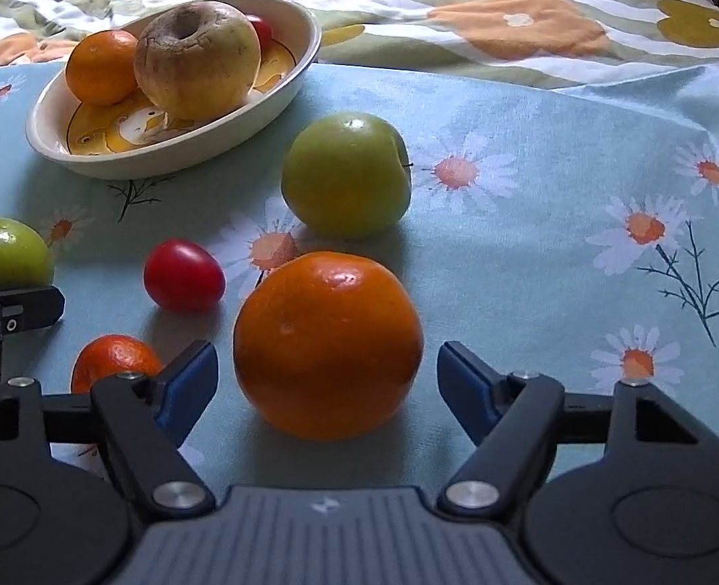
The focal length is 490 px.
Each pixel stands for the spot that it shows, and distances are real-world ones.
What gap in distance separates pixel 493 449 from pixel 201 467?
0.127 meters

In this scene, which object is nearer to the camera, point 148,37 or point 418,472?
point 418,472

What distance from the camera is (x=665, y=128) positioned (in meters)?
0.249

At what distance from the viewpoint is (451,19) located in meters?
0.676

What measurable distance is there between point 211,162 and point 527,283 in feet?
0.580

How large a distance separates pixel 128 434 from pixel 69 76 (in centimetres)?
30.7

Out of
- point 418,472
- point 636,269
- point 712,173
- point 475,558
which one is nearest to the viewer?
point 475,558

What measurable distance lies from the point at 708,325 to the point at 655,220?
0.061 meters

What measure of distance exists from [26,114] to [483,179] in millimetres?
362

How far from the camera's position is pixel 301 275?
5.04 inches

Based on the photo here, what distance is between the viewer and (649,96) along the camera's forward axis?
27.8 cm

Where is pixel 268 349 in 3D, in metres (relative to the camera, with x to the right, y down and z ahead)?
(-0.023, 0.015, 0.124)

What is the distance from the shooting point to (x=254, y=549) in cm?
5.1

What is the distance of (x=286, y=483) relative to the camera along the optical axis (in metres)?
0.162

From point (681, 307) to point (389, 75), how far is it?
22.2 cm

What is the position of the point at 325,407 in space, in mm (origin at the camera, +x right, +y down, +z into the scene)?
(-8, 29, 125)

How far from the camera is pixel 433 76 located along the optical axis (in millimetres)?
293

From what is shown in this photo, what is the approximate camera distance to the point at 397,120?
269mm

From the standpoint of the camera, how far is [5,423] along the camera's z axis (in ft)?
0.239

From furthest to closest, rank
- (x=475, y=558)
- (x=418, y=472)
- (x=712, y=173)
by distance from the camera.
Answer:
(x=712, y=173) → (x=418, y=472) → (x=475, y=558)

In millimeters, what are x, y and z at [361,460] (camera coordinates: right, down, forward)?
(1, 58, 165)

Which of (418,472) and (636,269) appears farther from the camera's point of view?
(636,269)

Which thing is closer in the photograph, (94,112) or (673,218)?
(673,218)
